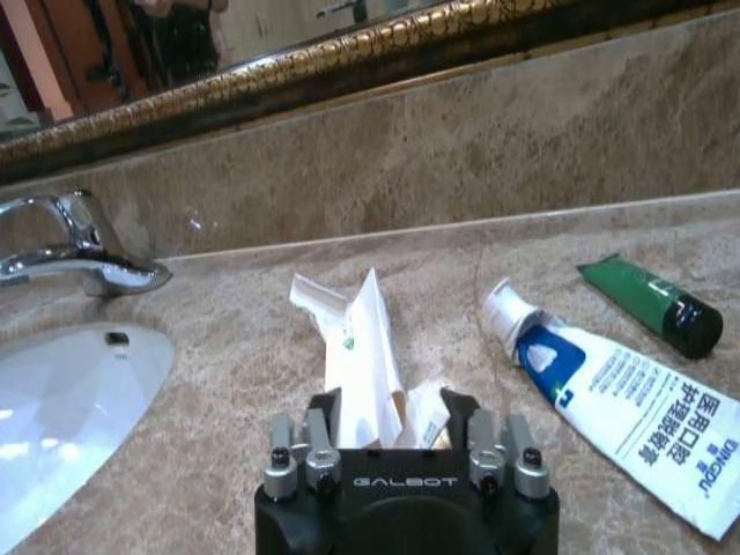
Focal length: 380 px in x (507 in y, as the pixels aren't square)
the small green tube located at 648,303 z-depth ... 25 cm
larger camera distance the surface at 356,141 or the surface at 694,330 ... the surface at 356,141
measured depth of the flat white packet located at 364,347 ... 26 cm
